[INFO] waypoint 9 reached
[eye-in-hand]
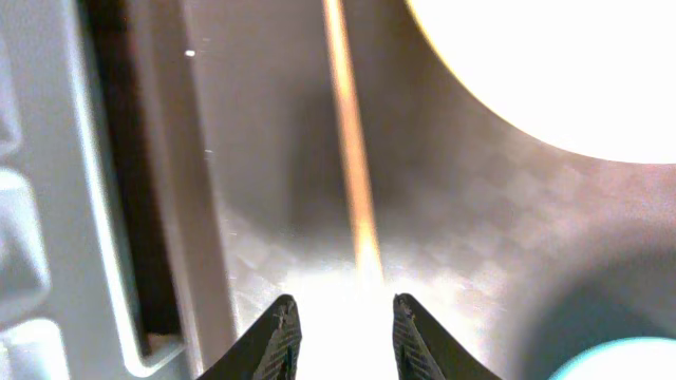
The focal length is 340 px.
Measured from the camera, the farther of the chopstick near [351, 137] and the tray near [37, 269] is the chopstick.
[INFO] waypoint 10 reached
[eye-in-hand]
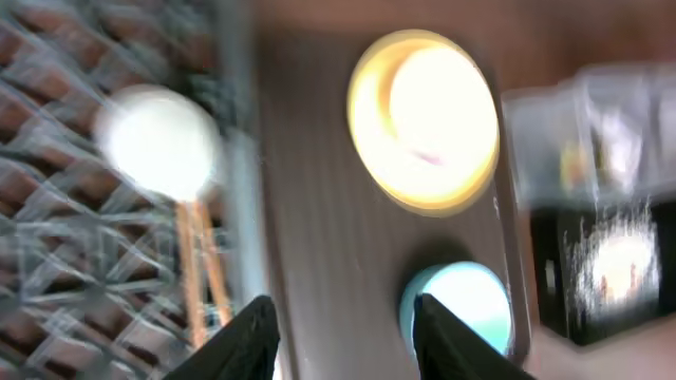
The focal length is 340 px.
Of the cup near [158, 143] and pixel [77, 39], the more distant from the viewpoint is pixel [77, 39].
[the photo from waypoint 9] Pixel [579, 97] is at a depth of 12.9 cm.
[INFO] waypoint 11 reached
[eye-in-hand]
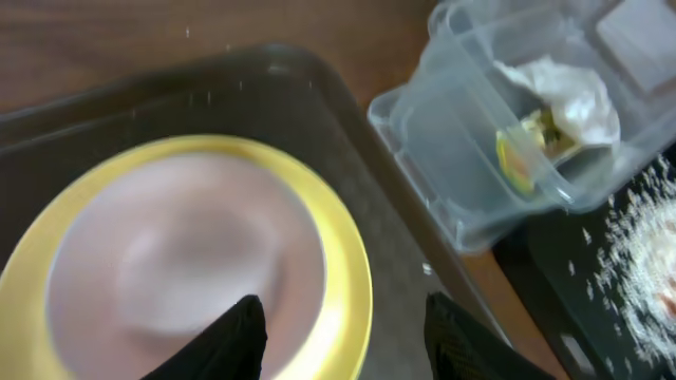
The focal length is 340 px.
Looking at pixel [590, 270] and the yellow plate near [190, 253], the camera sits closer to the yellow plate near [190, 253].
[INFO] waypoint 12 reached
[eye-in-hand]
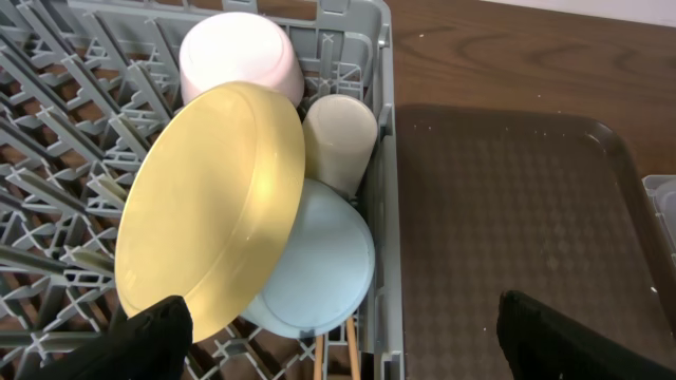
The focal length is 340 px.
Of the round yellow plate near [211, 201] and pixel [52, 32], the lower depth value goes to the round yellow plate near [211, 201].
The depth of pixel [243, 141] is 19.6 cm.
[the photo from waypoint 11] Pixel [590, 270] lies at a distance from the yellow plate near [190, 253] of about 30.1 cm.
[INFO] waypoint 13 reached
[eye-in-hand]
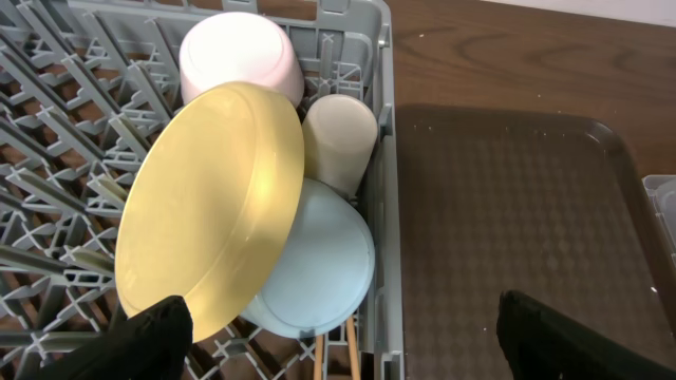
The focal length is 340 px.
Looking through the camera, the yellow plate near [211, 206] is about 19.4 cm away.
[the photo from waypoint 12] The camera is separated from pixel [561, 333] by 6.9 cm.
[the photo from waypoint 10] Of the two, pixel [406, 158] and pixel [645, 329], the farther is pixel [645, 329].
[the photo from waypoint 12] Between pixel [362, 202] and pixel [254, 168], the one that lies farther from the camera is pixel [362, 202].
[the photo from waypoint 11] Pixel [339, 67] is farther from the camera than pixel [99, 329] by 10.7 cm.
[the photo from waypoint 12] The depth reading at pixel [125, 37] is 37.6 cm.
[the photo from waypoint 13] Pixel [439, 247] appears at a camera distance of 34.5 cm.
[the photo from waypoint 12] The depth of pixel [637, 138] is 43.2 cm.
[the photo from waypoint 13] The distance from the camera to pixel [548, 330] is 7.3 cm.
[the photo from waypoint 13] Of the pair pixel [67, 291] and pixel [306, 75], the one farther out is pixel [306, 75].
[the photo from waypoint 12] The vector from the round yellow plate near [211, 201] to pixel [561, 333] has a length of 17.5 cm.
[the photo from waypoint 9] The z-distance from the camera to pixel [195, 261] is 14.1 cm.
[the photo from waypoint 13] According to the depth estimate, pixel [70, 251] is 28.5 cm from the camera.
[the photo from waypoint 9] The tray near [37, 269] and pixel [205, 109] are 7.8 cm apart.
